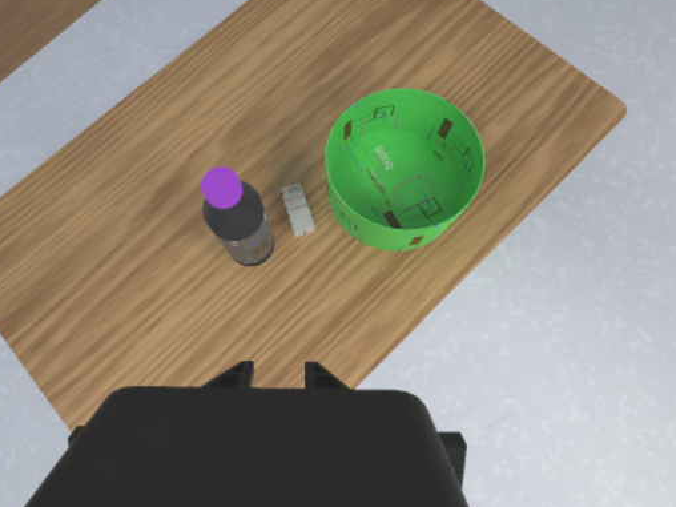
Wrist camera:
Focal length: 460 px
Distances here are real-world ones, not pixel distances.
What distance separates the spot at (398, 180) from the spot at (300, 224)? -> 12.2 centimetres
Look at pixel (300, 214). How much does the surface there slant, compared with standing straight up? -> 90 deg
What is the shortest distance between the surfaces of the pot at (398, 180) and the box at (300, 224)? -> 2.4 centimetres
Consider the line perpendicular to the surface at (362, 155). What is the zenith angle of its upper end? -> 0 deg
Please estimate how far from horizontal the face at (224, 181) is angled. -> 0 deg
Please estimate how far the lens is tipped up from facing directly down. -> 16 deg
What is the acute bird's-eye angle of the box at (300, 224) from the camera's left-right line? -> 71 deg
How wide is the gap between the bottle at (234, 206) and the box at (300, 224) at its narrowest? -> 2.2 centimetres
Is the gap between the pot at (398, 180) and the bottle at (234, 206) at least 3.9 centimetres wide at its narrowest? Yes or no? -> Yes
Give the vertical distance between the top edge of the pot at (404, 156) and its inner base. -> 7.1 centimetres
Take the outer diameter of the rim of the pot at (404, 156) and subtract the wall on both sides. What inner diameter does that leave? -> 14.8 centimetres
